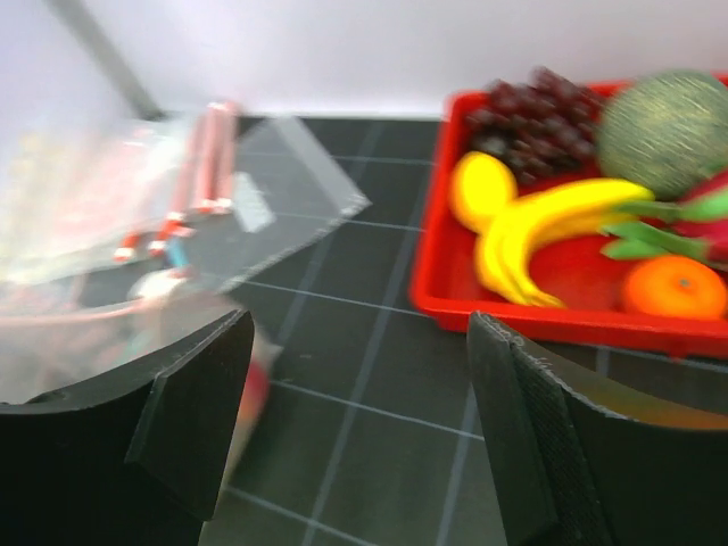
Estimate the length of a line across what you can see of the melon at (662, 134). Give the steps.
Physical span ≈ 11.3 cm
Edges: (662, 73), (662, 199)
Span in pixels = 199 − 73 = 126 px
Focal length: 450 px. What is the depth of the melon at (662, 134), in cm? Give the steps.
Depth = focal length × physical span / span in pixels = 450 × 11.3 / 126 = 40.4 cm
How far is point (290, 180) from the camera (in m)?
0.626
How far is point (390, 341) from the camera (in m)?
0.459
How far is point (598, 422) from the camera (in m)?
0.067
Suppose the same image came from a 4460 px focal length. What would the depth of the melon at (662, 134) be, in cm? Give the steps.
Depth = focal length × physical span / span in pixels = 4460 × 11.3 / 126 = 400.0 cm
